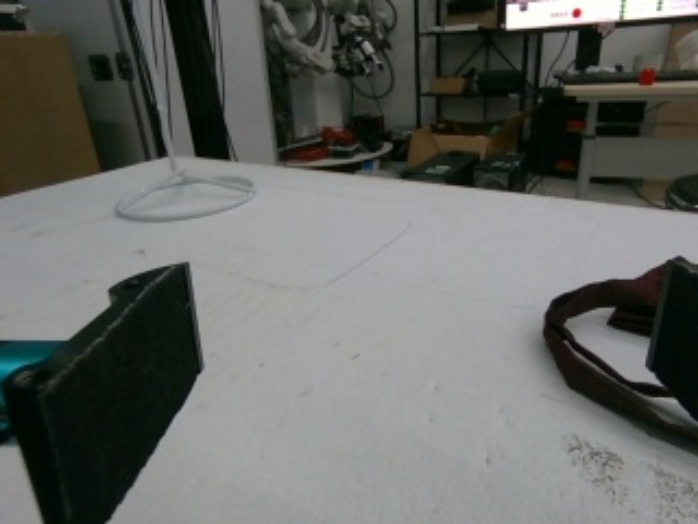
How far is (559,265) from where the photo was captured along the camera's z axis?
0.292 m

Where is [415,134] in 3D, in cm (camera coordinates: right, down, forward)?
(39.9, -76.1, 280.7)

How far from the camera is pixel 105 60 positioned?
207.0cm

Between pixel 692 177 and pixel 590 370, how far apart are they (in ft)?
3.667

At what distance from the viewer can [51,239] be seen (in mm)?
414

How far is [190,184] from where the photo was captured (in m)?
0.553

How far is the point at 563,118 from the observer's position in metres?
2.529

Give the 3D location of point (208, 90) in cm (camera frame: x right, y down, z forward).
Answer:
(-36.4, -44.5, 124.7)

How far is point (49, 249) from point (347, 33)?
3053 mm

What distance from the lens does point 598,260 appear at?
294mm

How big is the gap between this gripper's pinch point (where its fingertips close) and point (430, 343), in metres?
0.123

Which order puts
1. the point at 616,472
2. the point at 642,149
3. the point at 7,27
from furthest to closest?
the point at 7,27 > the point at 642,149 > the point at 616,472

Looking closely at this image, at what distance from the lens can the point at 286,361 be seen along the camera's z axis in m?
0.225

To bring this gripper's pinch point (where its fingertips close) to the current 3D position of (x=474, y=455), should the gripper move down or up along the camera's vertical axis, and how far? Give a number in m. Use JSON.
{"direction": "down", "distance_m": 0.060}

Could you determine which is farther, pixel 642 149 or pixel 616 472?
pixel 642 149

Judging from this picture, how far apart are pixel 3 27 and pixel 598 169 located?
2332mm

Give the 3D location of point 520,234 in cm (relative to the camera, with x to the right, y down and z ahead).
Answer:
(12.5, -2.0, 34.0)

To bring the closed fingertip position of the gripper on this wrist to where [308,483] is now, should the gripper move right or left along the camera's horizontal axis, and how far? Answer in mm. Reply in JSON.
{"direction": "left", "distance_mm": 28}

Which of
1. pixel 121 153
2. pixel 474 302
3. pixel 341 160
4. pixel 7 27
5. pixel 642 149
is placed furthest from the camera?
pixel 341 160

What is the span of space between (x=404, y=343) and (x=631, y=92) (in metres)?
1.272

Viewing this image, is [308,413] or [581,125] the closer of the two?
[308,413]

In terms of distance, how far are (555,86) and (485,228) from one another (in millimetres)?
2780

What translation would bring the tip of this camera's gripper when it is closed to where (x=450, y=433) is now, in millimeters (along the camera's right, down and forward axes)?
(24, 56, 64)

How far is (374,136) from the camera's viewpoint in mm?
3398

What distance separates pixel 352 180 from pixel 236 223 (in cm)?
15.3

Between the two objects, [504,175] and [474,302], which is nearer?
[474,302]

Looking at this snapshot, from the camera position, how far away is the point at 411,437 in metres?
0.175
